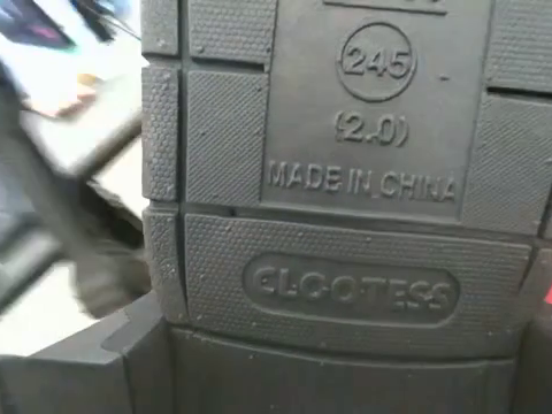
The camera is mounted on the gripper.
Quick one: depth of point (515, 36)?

2.4 in

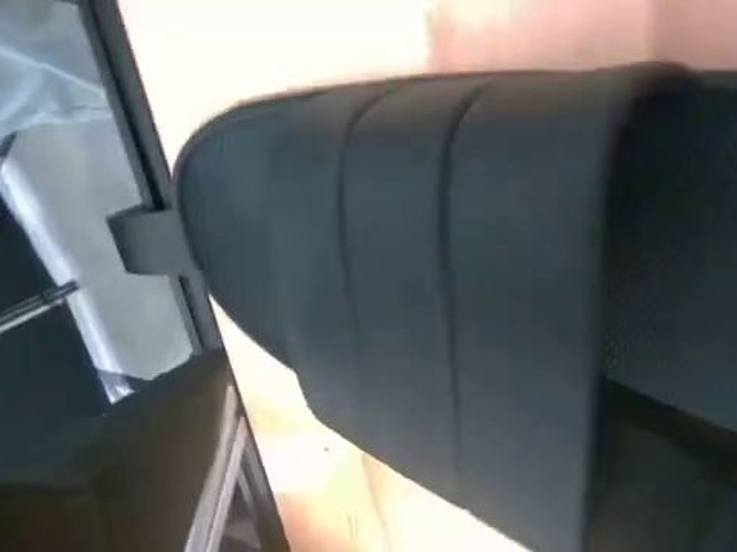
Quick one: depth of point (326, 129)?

4.0 in

